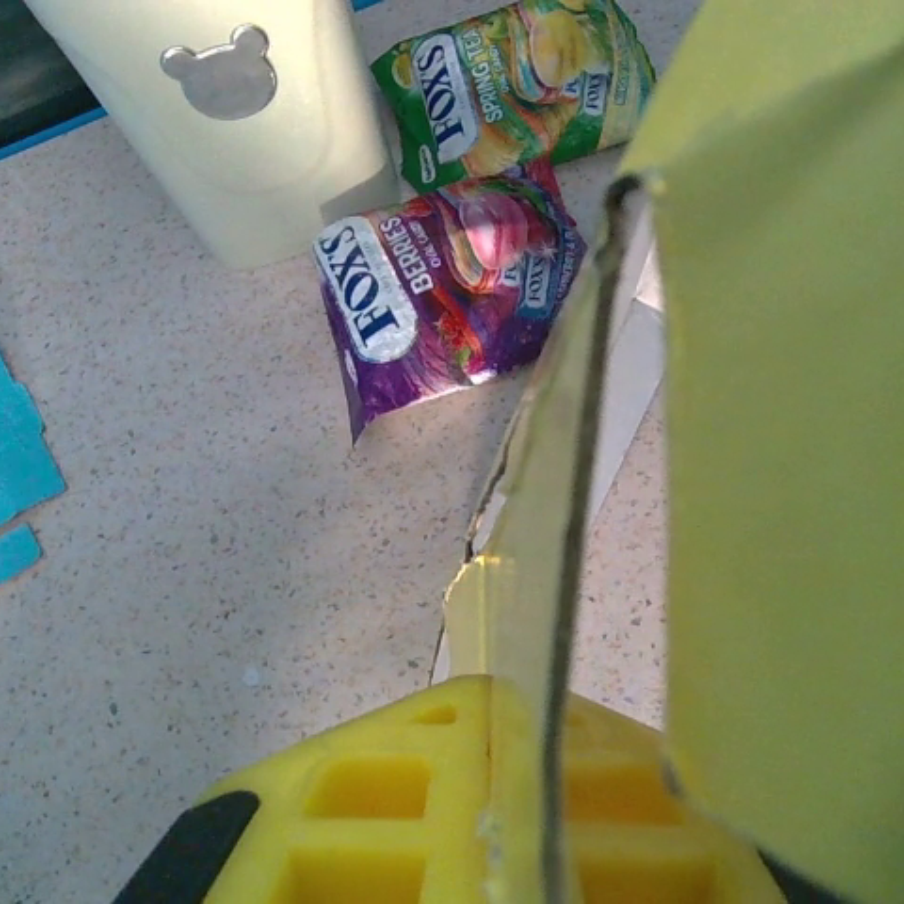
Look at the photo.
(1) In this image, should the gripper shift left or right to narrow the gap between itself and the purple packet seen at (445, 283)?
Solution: left
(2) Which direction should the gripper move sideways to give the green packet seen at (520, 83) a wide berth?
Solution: left
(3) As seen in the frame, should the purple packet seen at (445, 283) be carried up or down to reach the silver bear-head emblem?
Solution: up
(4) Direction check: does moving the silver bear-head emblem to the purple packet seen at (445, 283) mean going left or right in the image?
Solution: right
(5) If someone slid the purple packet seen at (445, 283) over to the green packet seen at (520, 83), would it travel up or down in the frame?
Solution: up
